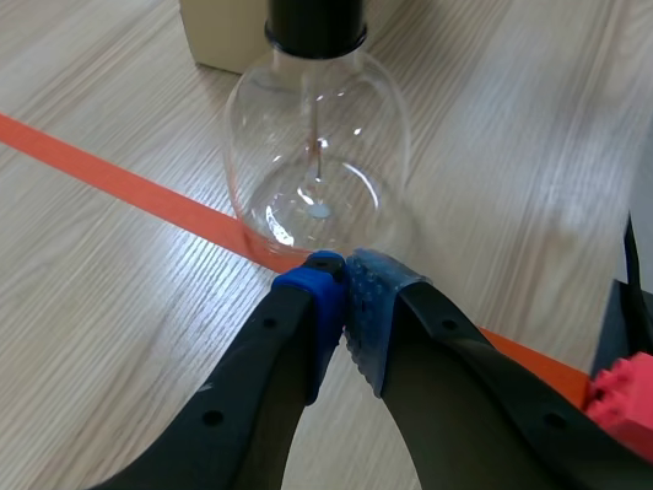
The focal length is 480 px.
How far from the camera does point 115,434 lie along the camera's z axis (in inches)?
8.53

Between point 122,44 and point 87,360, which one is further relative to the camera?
point 122,44

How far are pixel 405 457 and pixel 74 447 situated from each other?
150mm

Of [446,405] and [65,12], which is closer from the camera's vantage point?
[446,405]

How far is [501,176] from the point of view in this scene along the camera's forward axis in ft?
0.976

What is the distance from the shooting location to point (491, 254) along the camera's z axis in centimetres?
26.7

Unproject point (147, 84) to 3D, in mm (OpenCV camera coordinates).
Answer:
(-130, -117, 347)

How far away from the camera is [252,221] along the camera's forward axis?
0.275 metres

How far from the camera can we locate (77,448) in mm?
213

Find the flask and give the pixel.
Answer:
(316, 151)

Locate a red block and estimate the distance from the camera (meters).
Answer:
(647,397), 0.201 meters

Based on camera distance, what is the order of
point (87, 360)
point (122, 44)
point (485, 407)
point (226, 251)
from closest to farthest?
point (485, 407) → point (87, 360) → point (226, 251) → point (122, 44)

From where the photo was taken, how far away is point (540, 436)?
0.063 m

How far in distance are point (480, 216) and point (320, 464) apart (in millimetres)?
162

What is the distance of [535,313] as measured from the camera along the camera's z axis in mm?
248

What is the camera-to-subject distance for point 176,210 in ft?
0.937

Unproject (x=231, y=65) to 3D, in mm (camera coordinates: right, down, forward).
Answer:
(-69, -130, 349)

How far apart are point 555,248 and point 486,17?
8.47 inches

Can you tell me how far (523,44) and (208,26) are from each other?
9.12 inches
